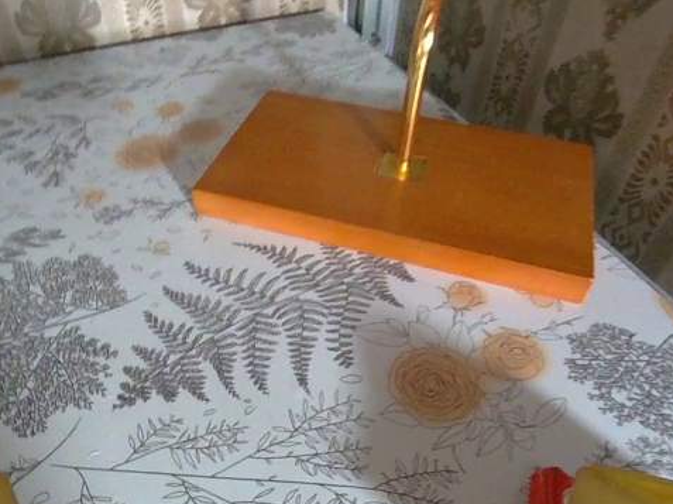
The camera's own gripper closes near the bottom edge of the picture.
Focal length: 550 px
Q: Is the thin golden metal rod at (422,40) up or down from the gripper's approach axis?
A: up
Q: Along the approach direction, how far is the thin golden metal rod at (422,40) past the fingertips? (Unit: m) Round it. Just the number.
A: 0.23
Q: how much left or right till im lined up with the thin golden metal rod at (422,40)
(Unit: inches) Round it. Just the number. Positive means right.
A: +3
